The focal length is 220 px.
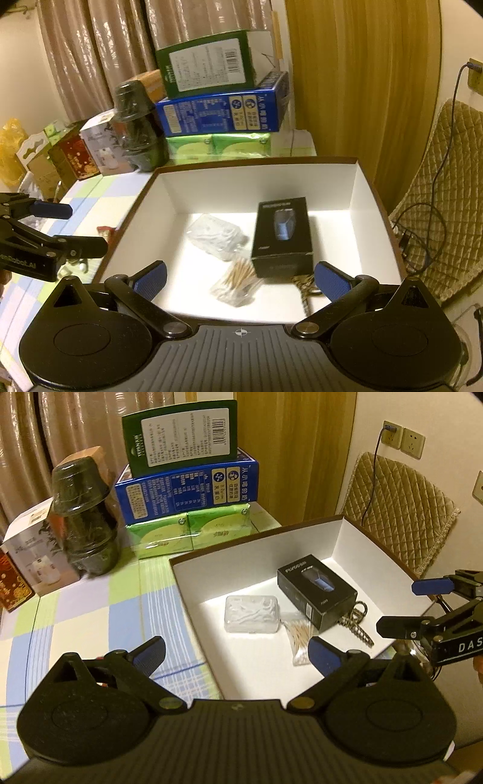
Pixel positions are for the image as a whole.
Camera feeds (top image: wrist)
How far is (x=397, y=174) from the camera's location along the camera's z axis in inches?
27.15

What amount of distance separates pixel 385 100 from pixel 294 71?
29.5cm

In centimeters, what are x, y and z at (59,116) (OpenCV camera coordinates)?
(-168.8, -87.2, 146.8)

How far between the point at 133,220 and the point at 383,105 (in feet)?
2.344

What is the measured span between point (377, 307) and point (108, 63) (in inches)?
72.70

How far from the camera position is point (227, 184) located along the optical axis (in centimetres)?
37.9

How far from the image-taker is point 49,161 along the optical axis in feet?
3.086

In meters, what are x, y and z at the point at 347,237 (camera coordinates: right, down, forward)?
(0.178, 0.047, 0.342)

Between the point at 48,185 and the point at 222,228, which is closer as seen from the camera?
the point at 222,228

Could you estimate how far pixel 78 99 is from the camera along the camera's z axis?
142.6cm

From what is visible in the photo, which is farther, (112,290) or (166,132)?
(166,132)

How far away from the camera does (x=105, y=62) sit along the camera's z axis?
1.161m

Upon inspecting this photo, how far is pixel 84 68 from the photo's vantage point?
1.186 meters

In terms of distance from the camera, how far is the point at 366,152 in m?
0.654

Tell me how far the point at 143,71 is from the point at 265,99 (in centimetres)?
135.4

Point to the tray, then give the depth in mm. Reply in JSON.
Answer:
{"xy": [374, 205], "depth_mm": 251}

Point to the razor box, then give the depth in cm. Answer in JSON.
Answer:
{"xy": [282, 234], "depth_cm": 29.8}

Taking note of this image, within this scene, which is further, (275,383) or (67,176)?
(67,176)

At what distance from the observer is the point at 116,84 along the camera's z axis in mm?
1296
